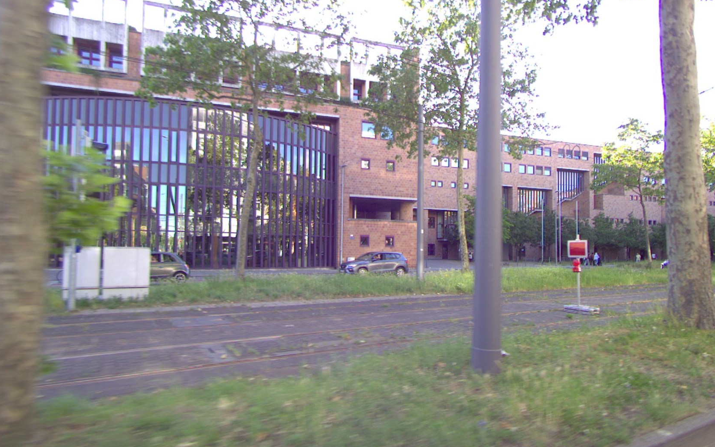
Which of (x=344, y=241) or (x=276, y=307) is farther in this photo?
(x=344, y=241)

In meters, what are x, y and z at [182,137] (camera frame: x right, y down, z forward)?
(-12.57, -5.90, 30.67)

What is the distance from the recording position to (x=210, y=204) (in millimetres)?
30956

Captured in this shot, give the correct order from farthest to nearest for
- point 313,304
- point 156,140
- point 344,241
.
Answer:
point 344,241 → point 156,140 → point 313,304

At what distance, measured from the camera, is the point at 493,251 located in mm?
4616

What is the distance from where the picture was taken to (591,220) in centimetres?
7782

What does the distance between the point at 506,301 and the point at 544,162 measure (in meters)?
70.2

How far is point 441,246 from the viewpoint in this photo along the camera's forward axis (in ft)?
237

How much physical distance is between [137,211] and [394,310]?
25149 millimetres

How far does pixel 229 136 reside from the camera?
31714 millimetres

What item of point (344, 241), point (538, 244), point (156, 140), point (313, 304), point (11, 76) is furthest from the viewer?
point (538, 244)

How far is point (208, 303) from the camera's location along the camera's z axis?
11.2 metres

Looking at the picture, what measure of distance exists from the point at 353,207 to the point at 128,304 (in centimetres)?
3380

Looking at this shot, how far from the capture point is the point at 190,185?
34.8 meters

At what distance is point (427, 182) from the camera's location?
6768cm

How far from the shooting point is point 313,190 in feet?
118

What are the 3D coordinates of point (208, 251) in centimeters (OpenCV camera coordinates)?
(-1269, 235, 3629)

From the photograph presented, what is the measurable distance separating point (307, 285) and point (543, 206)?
55.1 metres

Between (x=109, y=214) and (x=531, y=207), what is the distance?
261 ft

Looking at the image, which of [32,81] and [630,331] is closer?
[32,81]

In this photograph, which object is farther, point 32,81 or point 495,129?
point 495,129

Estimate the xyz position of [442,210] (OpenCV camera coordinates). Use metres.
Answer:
(14.01, -1.94, 69.87)

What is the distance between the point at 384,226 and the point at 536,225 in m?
32.0
